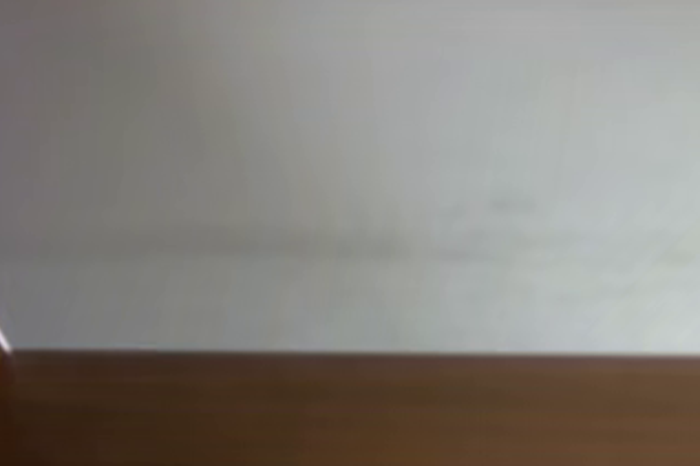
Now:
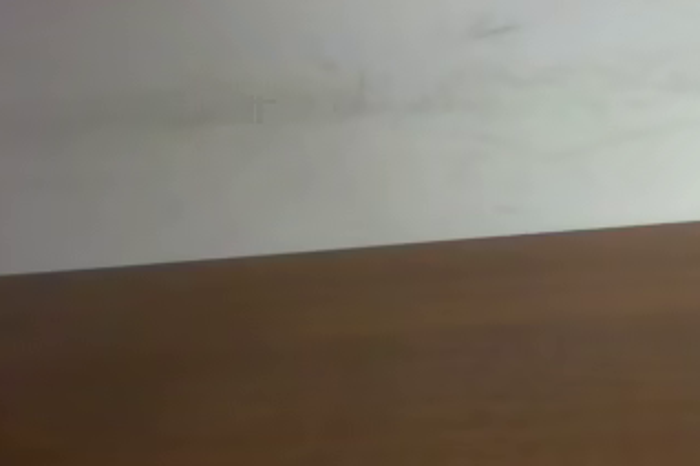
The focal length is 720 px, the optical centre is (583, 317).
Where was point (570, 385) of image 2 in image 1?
out of view
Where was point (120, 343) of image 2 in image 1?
[180, 456]
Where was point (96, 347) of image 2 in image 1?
[160, 458]
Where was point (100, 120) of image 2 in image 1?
[157, 244]
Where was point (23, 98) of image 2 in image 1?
[90, 222]
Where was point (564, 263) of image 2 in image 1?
[553, 400]
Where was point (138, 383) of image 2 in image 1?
out of view
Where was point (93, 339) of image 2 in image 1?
[157, 447]
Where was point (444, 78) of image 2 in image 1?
[462, 236]
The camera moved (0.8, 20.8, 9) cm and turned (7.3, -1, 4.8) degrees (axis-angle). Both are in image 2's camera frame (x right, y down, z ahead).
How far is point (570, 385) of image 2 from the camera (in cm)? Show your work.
In image 1: out of view, so can't triangulate
Depth by eye ≈ 43.1 cm
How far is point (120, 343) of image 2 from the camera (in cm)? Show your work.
In image 1: (180, 456)
Lens distortion: small
Corrected for the turn = (180, 456) rotated by (-7.3, 1, -4.8) degrees = (199, 586)
Parallax in y = 586 − 343 = 243 px
Pixels from centre = 586 − 317 = 269 px
Depth = (focal length × move down − pixels from centre × move ahead) / parallax = (720 × 20.8 − 269 × 9) / 243 = (14976 − 2421) / 243 = 12555 / 243 = 51.7 cm
